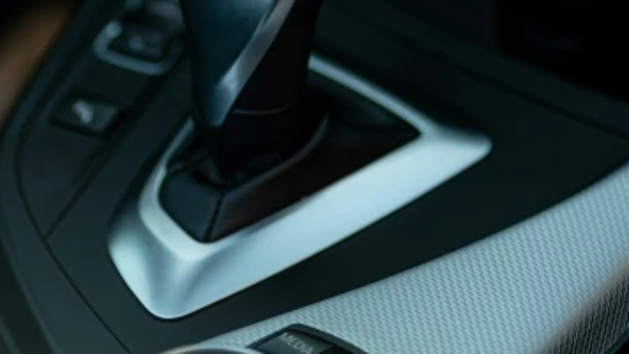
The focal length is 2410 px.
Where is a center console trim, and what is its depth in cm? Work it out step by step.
Position in the image: (288, 230)
Edge pixels: (126, 280), (483, 135)
Span in pixels = √((483 - 126)² + (280 - 135)²) = 385 px
True span ≈ 11.7 cm
Depth = focal length × true span / span in pixels = 2410 × 11.7 / 385 = 73.2 cm
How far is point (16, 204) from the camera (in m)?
0.770
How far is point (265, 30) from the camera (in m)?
0.674
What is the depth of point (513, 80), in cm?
78.1
